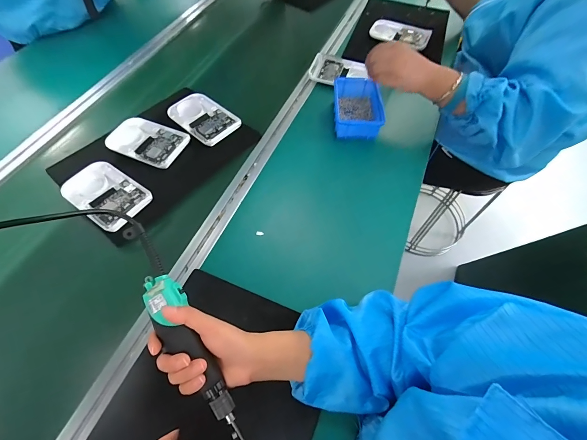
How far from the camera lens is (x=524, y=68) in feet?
1.698

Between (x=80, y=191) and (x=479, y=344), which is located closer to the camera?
(x=479, y=344)

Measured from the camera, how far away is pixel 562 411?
171 mm

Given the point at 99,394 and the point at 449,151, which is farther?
the point at 449,151

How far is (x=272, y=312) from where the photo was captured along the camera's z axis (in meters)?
0.443

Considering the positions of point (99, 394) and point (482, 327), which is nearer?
point (482, 327)

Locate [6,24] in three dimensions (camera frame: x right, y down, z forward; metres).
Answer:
(-0.739, -0.506, 0.765)

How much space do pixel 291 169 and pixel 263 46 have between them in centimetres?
43.1

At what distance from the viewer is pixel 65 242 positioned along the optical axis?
20.21 inches

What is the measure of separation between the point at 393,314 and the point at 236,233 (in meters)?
0.296

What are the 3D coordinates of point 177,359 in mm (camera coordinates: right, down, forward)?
(-127, 153, 325)

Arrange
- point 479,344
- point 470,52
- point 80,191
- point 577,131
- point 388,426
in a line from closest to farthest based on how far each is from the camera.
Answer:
point 479,344 < point 388,426 < point 80,191 < point 577,131 < point 470,52

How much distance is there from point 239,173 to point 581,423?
0.549 metres

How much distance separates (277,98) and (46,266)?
1.913 feet

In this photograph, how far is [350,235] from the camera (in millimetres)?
579

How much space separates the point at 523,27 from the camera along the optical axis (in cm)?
55.3

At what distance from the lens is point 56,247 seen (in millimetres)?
508

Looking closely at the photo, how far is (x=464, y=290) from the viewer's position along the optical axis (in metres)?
0.313

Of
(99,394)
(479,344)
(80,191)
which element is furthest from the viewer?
(80,191)

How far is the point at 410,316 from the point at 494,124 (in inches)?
15.64

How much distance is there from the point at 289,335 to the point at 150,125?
20.22 inches

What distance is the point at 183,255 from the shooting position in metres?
0.496

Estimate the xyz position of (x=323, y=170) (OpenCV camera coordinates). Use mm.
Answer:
(65, -107, 640)
